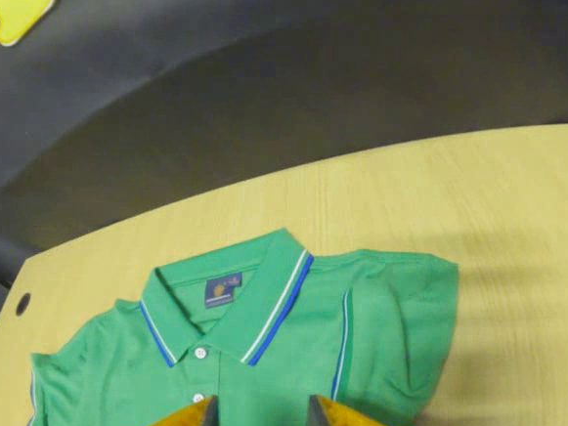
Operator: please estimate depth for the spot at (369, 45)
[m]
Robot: 0.216 meters.
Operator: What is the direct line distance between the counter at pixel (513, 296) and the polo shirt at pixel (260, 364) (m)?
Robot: 0.182 meters.
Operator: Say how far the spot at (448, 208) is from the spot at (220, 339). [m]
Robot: 0.214 meters.
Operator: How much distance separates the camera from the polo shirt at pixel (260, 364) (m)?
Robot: 0.189 meters.
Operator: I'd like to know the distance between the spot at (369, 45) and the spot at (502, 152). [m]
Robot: 0.169 meters.
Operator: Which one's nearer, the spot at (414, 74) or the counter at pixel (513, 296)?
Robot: The counter at pixel (513, 296).
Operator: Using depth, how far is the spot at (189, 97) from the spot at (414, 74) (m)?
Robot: 0.198 meters.
